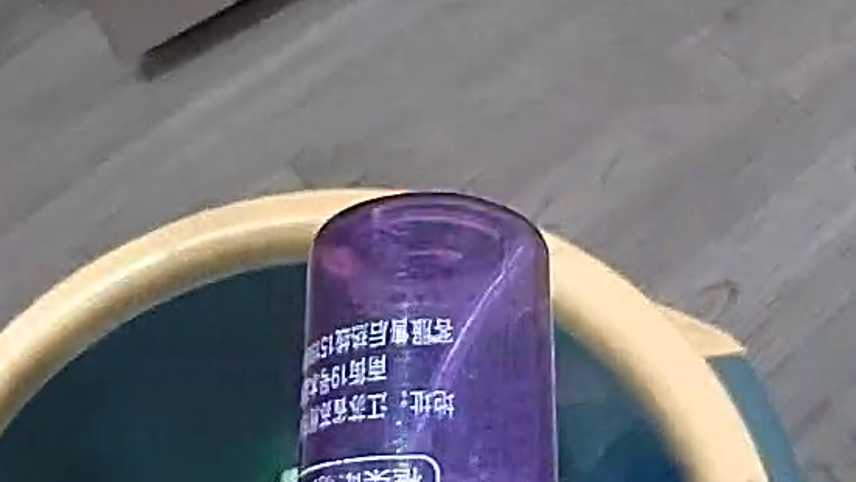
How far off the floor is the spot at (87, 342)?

Roughly 0.254m

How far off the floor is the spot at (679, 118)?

Roughly 0.000m

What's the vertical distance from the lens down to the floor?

Roughly 0.468m

